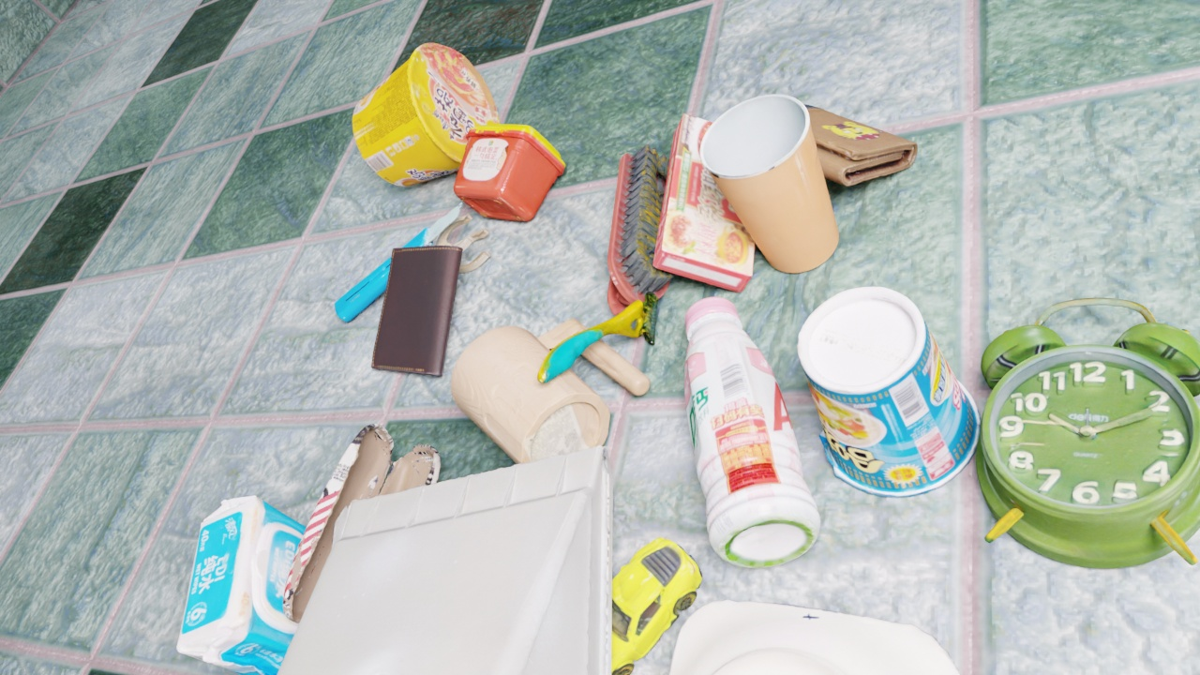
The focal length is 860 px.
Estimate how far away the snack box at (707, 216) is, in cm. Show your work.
Edge pixels: (710, 122), (687, 277)
Real size across the view ≈ 12.9 cm
Apparent size = √((710 - 687)² + (277 - 122)²) = 157 px
Distance = focal length · real size / apparent size = 860 · 12.9 / 157 = 70.7 cm
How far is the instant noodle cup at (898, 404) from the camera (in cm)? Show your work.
Edge pixels: (888, 288), (888, 496)
Real size across the view ≈ 12.5 cm
Apparent size = 496 - 288 = 208 px
Distance = focal length · real size / apparent size = 860 · 12.5 / 208 = 51.7 cm
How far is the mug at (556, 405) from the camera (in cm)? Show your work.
Edge pixels: (474, 339), (605, 443)
Real size across the view ≈ 12.9 cm
Apparent size = √((605 - 474)² + (443 - 339)²) = 167 px
Distance = focal length · real size / apparent size = 860 · 12.9 / 167 = 66.4 cm
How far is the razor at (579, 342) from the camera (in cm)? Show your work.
Edge pixels: (537, 380), (654, 315)
Real size across the view ≈ 10.0 cm
Apparent size = √((654 - 537)² + (380 - 315)²) = 134 px
Distance = focal length · real size / apparent size = 860 · 10.0 / 134 = 64.2 cm
